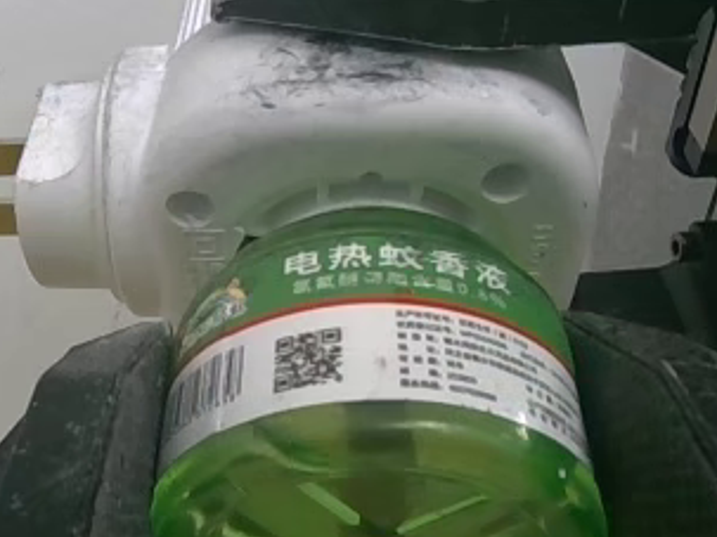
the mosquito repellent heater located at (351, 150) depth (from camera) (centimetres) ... 9.2
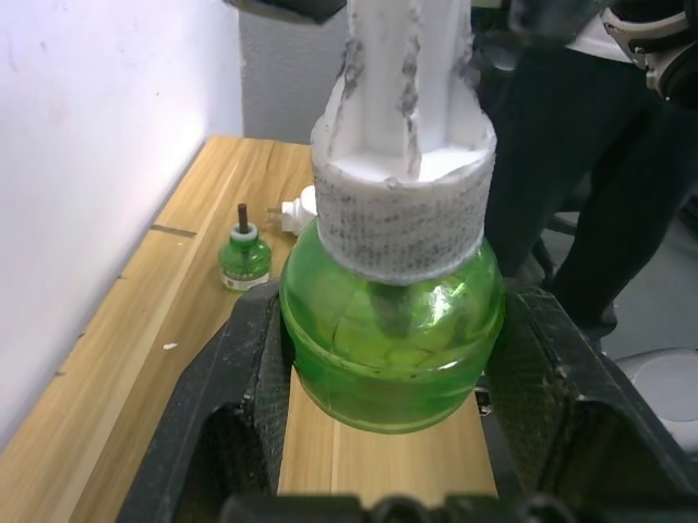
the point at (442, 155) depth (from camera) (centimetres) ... 5.7
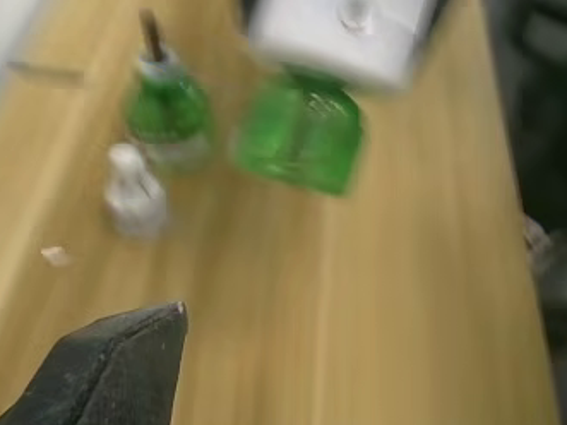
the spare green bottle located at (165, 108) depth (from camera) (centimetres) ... 33.3
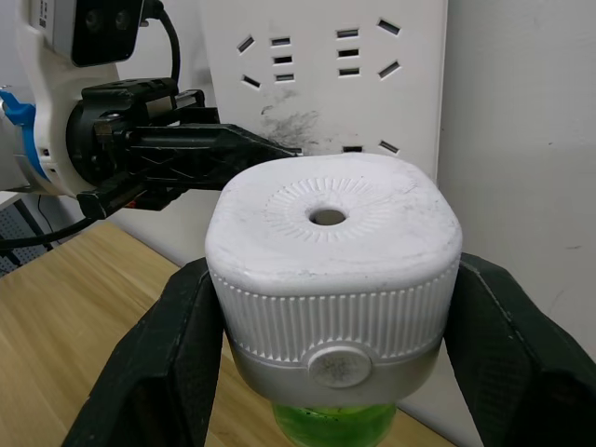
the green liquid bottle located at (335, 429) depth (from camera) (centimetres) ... 9.2
